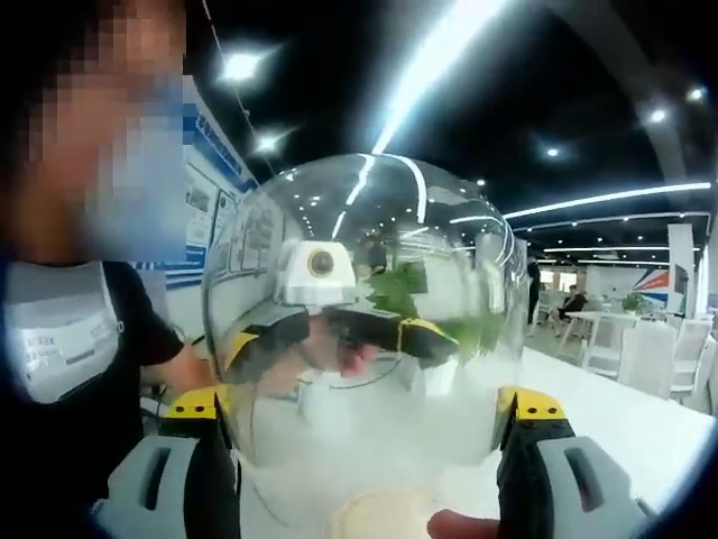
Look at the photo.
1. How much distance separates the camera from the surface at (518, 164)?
~2.517 m.
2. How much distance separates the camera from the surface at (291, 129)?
~2.598 m.
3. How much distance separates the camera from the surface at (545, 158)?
~2.160 m.
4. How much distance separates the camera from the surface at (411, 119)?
~2.271 m.
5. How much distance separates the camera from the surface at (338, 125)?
~2.483 m.
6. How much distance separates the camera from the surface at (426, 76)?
~1.496 m.
